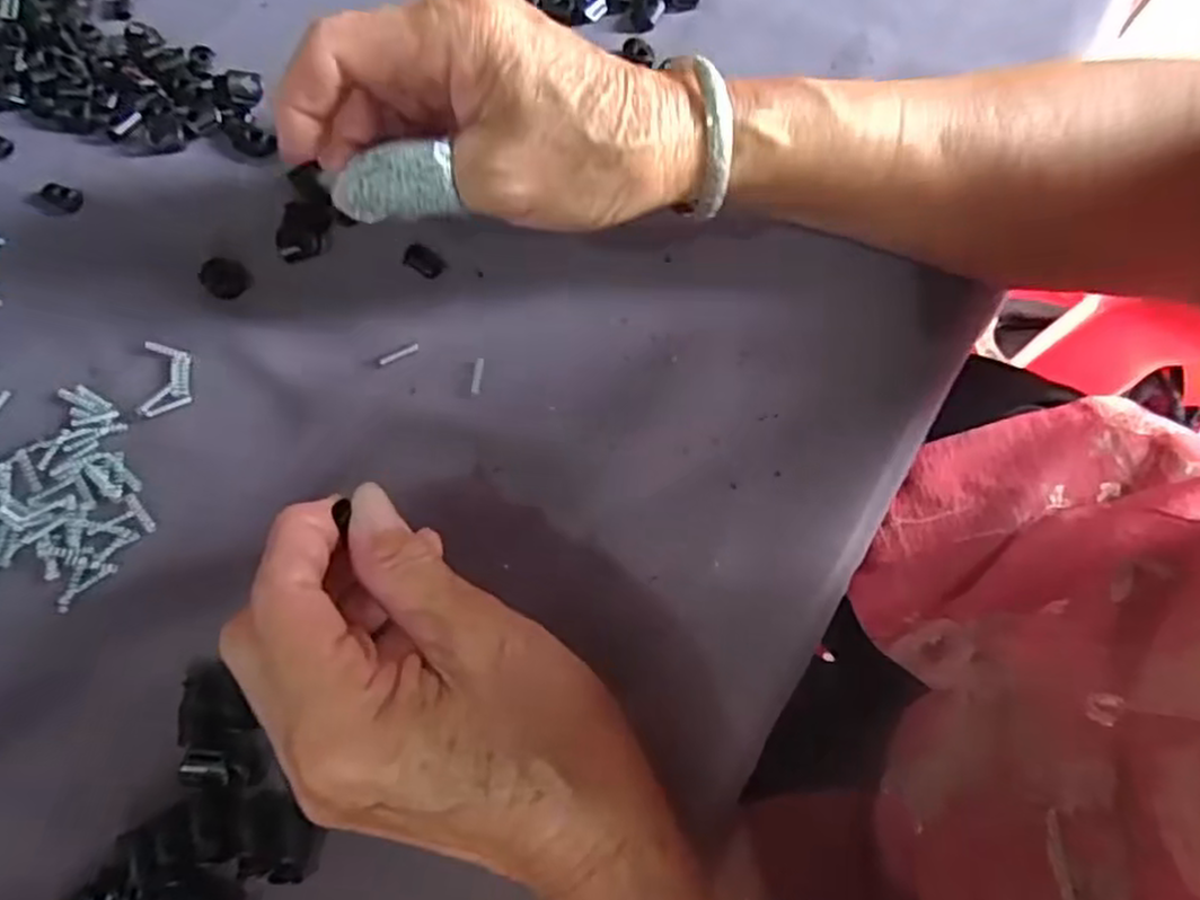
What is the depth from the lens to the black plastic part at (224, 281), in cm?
31.2
